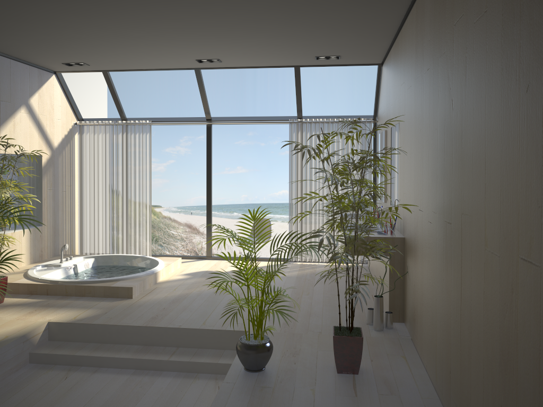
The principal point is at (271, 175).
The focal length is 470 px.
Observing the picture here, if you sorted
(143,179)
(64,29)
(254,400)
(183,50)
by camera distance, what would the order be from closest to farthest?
(254,400)
(64,29)
(183,50)
(143,179)

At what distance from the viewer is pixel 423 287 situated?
3369 mm

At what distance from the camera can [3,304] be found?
4770mm

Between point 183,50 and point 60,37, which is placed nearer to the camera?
point 60,37

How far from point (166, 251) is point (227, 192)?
307 cm

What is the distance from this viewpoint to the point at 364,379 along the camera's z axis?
3107 mm

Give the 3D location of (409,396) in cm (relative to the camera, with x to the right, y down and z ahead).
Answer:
(84, 135, 287)

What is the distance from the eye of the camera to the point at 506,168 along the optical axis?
1.80 metres

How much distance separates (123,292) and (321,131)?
3455 mm

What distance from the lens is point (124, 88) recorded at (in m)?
16.1

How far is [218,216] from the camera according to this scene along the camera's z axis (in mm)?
17276

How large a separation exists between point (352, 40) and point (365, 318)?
9.32 ft

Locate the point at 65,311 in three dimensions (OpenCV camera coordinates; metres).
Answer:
(-2.00, 1.32, 4.55)

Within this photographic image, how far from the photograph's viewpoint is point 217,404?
277 cm

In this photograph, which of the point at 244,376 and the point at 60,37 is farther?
the point at 60,37

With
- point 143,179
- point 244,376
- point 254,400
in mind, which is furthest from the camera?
point 143,179

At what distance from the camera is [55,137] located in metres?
6.70

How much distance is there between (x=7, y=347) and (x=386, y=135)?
14.3ft

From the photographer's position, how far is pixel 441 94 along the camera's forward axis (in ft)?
9.30

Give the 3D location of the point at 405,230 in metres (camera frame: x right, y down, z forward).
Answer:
(1.19, 0.49, 4.15)

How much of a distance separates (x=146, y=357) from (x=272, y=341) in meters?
1.06

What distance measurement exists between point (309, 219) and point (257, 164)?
10.6m

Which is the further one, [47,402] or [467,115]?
[47,402]
